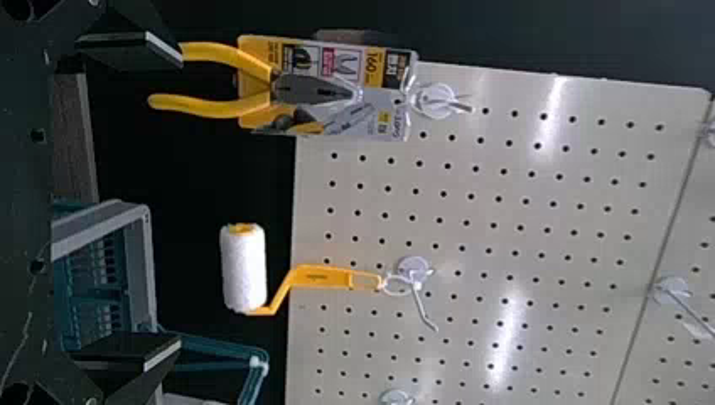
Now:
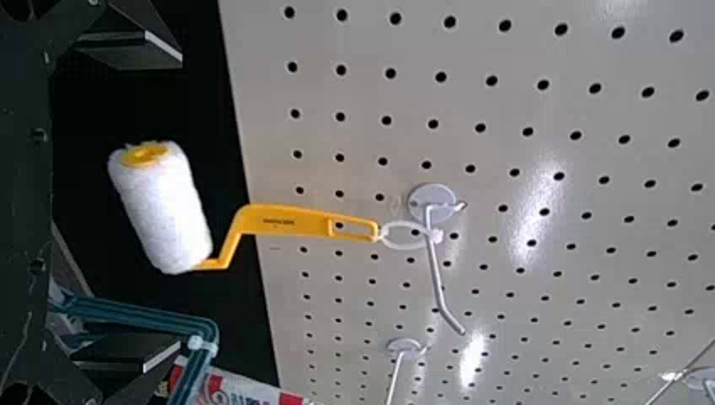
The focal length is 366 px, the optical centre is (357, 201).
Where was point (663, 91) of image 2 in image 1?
[534, 201]
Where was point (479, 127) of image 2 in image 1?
[439, 220]
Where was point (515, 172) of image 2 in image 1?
[462, 248]
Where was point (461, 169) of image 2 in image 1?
[430, 246]
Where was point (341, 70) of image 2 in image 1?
[360, 186]
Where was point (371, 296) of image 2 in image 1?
[370, 348]
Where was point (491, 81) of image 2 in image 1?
[443, 194]
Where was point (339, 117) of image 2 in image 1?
[357, 213]
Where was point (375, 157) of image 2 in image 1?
[377, 238]
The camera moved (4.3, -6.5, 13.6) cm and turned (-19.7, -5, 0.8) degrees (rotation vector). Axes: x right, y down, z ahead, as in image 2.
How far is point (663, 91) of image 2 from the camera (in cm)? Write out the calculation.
Match in image 1: (534, 201)
Lens distortion: small
Corrected for the turn = (534, 201) rotated by (19.7, 5, -0.8) degrees = (588, 63)
Parallax in x = 588 - 663 = -75 px
Pixels from centre = 588 - 357 = 231 px
Depth = (focal length · move right - pixels from centre · move ahead) / parallax = (366 · 4.3 - 231 · 13.6) / (-75) = (1573.8 - 3141.6) / (-75) = -1567.8 / (-75) = 20.9 cm
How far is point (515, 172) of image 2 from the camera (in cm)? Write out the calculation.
Match in image 1: (462, 248)
Lens distortion: small
Corrected for the turn = (462, 248) rotated by (19.7, 5, -0.8) degrees = (500, 118)
Parallax in y = 118 - 172 = -54 px
Pixels from centre = 118 - 201 = -83 px
Depth = (focal length · move down - pixels from centre · move ahead) / parallax = (366 · (-6.5) - (-83) · 13.6) / (-54) = (-2379 - (-1128.8)) / (-54) = -1250.2 / (-54) = 23.2 cm
